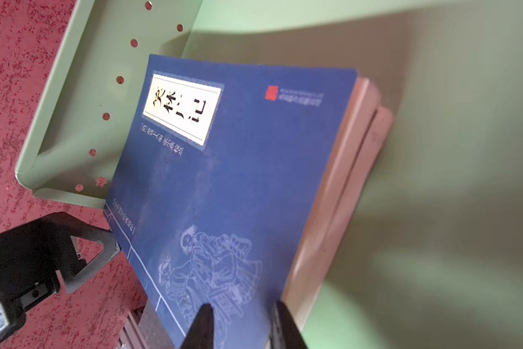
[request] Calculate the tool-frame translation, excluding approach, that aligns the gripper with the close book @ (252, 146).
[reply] It's 0.5 cm right and 4.0 cm up in the gripper's frame.
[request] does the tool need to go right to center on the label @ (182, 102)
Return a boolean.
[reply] False
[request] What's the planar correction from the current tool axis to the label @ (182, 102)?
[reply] The sideways and vertical offset from the gripper's axis to the label @ (182, 102) is 3.6 cm left and 4.0 cm up.
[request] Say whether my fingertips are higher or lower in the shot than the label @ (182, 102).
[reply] In the shot, the fingertips appear lower than the label @ (182, 102).
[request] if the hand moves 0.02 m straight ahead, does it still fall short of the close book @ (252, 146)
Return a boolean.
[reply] True
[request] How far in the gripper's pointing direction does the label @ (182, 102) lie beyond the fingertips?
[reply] Roughly 11.1 cm ahead of the tips.
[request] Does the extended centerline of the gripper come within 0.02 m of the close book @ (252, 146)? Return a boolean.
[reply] False
